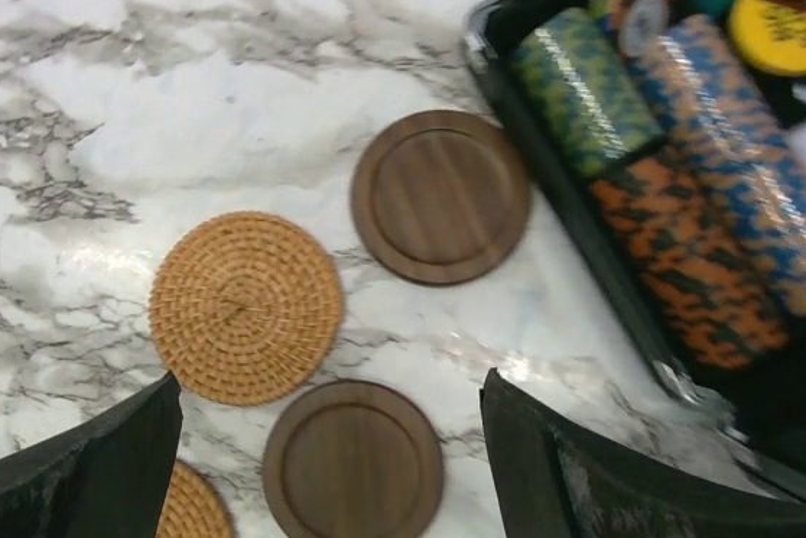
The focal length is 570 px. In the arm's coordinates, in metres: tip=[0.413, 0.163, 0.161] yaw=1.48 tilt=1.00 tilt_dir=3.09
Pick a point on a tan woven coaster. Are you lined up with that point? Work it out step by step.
Tan woven coaster: pixel (244, 295)
Spot straight below the gripper: (361, 391)
Error right in the image: about -0.060 m
Error up in the image: about 0.050 m
Image right, in the arm's axes = (cos(yaw), sin(yaw)) = (cos(1.48), sin(1.48)) = (0.091, 0.996)
Image up, in the arm's axes = (-sin(yaw), cos(yaw)) = (-0.996, 0.091)
Move = error right * image right + error up * image up = -0.060 * (0.091, 0.996) + 0.050 * (-0.996, 0.091) = (-0.055, -0.055) m
Goal = tip + move = (0.413, 0.163) + (-0.055, -0.055) = (0.358, 0.108) m
Distance to move = sqrt((-0.055)^2 + (-0.055)^2) = 0.078 m
Lined up (within 0.02 m)? 0.078 >= 0.02, so no
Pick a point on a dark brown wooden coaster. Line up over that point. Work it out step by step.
Dark brown wooden coaster: pixel (354, 457)
Spot straight below the gripper: (361, 391)
Error right in the image: about -0.005 m
Error up in the image: about -0.032 m
Image right, in the arm's axes = (cos(yaw), sin(yaw)) = (cos(1.48), sin(1.48)) = (0.091, 0.996)
Image up, in the arm's axes = (-sin(yaw), cos(yaw)) = (-0.996, 0.091)
Move = error right * image right + error up * image up = -0.005 * (0.091, 0.996) + (-0.032) * (-0.996, 0.091) = (0.031, -0.008) m
Goal = tip + move = (0.413, 0.163) + (0.031, -0.008) = (0.444, 0.155) m
Distance to move = sqrt(0.031^2 + (-0.008)^2) = 0.032 m
Lined up to begin with (within 0.02 m)? 0.032 >= 0.02, so no
